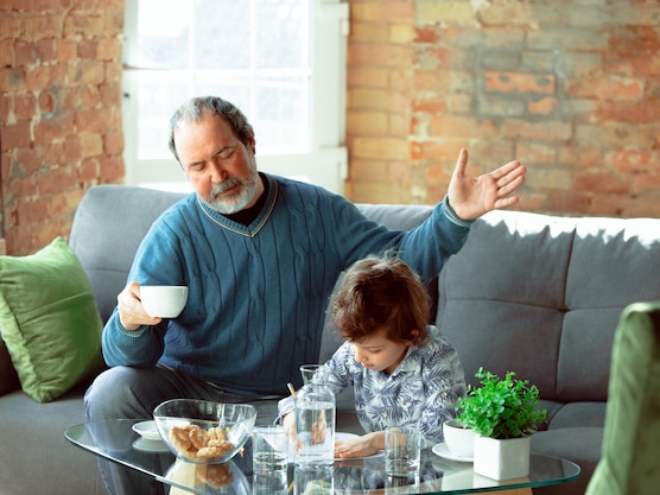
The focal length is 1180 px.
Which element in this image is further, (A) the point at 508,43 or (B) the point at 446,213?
(A) the point at 508,43

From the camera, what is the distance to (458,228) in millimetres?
2758

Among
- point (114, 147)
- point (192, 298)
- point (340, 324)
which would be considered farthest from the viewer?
point (114, 147)

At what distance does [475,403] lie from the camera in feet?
6.87

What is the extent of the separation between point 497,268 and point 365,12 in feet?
6.49

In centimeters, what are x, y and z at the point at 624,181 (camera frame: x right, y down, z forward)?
(110, -25, 445)

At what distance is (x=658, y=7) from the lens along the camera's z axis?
4289mm

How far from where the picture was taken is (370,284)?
2404 mm

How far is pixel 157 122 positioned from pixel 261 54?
529 mm

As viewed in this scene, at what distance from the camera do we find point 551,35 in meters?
4.48

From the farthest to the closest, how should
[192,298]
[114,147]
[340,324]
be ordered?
[114,147] > [192,298] > [340,324]

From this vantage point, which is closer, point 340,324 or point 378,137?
point 340,324

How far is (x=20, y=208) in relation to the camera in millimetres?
3813

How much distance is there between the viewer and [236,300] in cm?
287

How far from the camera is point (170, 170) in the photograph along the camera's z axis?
14.6 feet

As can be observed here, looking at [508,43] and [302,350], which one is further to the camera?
[508,43]

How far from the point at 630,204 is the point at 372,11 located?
1.29 metres

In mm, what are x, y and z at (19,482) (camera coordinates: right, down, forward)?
(-801, 606, 3046)

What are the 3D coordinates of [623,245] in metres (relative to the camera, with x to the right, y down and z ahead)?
(0.75, -0.01, 3.05)

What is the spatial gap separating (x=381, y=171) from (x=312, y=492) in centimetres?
296

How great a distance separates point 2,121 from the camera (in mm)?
3678

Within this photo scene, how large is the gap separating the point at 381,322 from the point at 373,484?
1.33 feet

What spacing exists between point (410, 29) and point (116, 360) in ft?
7.89
